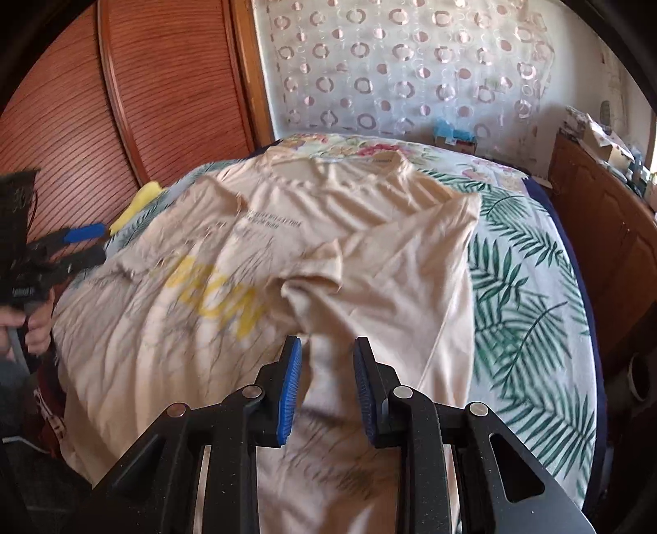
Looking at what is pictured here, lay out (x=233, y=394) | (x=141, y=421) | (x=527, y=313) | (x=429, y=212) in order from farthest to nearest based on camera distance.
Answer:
1. (x=429, y=212)
2. (x=527, y=313)
3. (x=141, y=421)
4. (x=233, y=394)

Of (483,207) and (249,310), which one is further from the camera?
(483,207)

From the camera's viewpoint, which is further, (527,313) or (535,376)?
(527,313)

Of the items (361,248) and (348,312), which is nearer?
(348,312)

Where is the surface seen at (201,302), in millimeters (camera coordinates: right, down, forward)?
(-107, 19, 197)

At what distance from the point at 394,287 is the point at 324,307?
54 mm

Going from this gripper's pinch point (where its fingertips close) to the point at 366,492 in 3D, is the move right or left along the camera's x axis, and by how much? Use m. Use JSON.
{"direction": "right", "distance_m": 0.020}

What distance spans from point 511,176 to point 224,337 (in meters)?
1.34

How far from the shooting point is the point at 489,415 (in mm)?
60

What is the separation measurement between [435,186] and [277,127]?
7.300 ft

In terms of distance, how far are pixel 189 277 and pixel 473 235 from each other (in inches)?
11.28

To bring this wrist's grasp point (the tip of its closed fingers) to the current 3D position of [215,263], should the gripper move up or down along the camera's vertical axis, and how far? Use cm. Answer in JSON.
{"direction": "up", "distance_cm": 5.3}

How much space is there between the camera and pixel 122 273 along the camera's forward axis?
0.24m

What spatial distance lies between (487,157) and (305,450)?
6.833ft

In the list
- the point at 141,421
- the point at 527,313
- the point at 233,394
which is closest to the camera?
the point at 233,394

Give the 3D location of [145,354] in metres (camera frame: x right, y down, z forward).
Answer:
(-0.148, 0.061, 0.163)

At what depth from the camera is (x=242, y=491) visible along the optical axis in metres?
0.04

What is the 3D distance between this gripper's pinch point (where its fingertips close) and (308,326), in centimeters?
4.2

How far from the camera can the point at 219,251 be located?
24.5cm

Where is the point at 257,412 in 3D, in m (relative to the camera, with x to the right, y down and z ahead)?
(-0.022, 0.043, 0.072)

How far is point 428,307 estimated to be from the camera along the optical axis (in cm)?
16.6

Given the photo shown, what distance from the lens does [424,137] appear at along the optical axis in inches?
63.47

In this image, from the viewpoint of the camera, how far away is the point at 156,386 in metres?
0.14

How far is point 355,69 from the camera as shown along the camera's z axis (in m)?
1.40

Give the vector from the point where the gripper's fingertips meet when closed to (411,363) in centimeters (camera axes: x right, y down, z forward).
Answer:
(4.9, 1.3, 1.0)

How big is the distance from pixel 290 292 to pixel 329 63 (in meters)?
2.07

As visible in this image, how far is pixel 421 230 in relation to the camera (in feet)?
0.71
